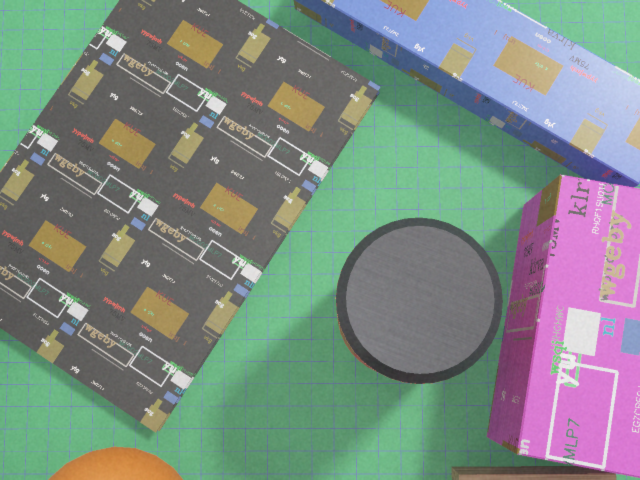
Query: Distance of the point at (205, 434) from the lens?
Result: 44.8 centimetres
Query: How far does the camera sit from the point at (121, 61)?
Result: 46.6 centimetres
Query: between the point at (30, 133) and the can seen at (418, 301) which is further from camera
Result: the point at (30, 133)
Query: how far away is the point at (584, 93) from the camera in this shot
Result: 43.0 centimetres
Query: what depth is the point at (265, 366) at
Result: 45.2 centimetres
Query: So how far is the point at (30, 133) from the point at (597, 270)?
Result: 30.2 centimetres
